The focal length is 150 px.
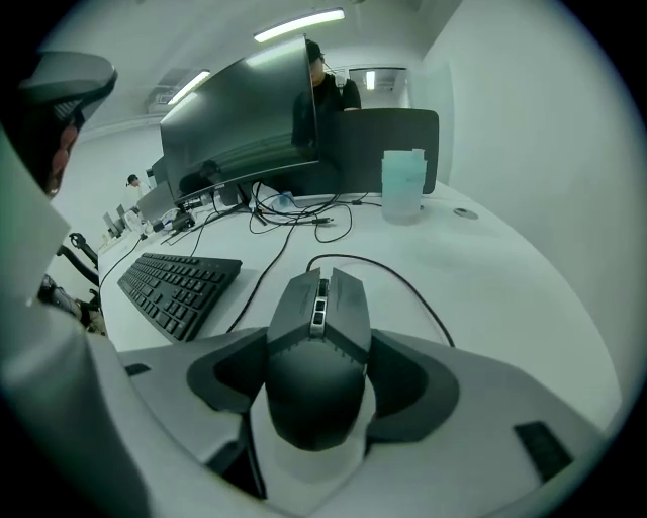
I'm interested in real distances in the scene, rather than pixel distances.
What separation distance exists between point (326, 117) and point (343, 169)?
6.06 inches

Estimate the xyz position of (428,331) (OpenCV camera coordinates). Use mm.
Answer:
(96, 69, 115)

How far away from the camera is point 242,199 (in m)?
0.484

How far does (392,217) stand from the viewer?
278mm

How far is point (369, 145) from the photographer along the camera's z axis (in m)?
0.352

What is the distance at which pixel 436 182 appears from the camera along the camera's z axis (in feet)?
1.955

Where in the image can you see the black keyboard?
[177,284]

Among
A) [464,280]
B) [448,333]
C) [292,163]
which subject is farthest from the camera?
[292,163]

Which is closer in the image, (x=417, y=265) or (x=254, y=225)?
(x=417, y=265)

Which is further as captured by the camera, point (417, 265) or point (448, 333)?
point (417, 265)

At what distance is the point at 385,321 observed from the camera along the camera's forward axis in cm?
13.2

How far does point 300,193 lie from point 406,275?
1.405 ft

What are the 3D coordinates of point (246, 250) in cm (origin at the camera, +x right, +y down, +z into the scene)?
(-14.4, -1.1, 26.8)

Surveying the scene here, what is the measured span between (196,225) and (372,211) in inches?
25.27

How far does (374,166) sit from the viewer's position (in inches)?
15.06

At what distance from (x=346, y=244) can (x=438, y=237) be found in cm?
16.6

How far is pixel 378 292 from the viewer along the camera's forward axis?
0.523 feet

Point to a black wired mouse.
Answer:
(318, 339)

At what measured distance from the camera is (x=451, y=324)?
113mm
